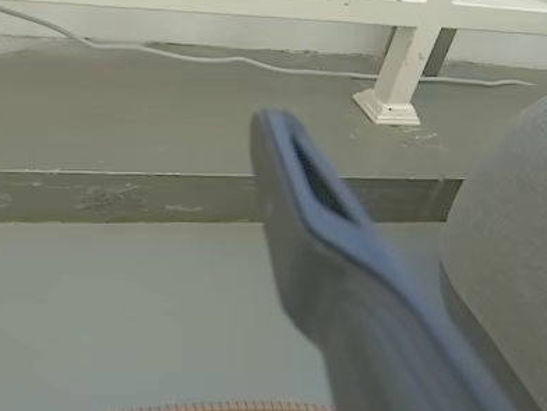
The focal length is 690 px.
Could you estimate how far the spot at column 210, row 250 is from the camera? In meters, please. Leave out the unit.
0.833
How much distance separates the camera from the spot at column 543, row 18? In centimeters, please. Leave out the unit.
102.0
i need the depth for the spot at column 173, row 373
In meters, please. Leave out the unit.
0.686
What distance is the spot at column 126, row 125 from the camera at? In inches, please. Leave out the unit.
33.8
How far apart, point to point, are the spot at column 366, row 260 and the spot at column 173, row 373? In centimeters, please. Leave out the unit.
63.2
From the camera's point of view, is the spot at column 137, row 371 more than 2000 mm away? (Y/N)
N
